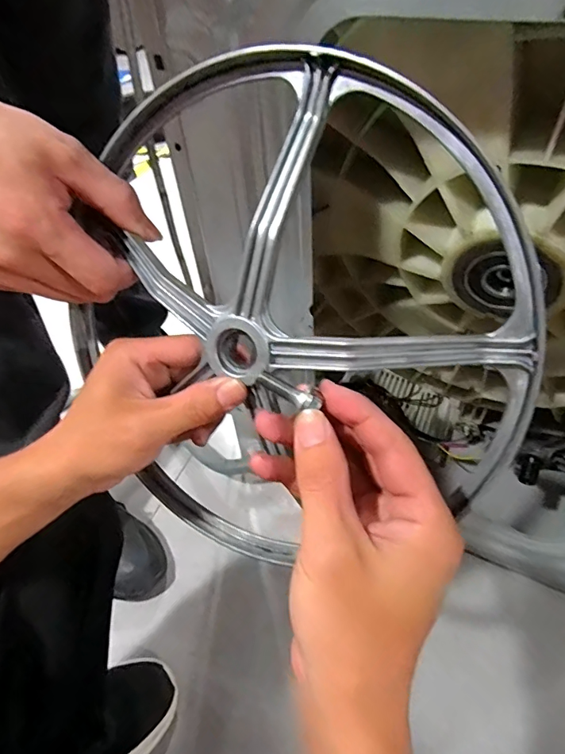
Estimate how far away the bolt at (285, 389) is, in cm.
20.2
